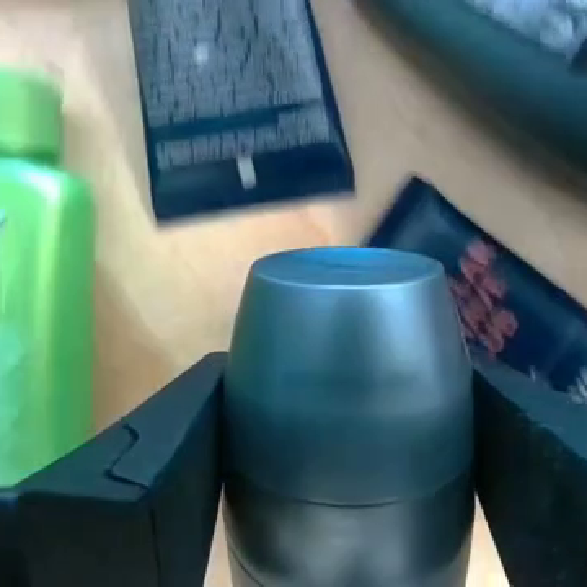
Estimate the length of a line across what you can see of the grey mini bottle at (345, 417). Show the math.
True size ≈ 4.0 cm
Opposite edges: (225, 417), (472, 417)
Size in the image = 472 - 225 = 247 px
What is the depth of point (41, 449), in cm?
10.2
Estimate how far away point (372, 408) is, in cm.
7.5
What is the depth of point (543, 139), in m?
0.102
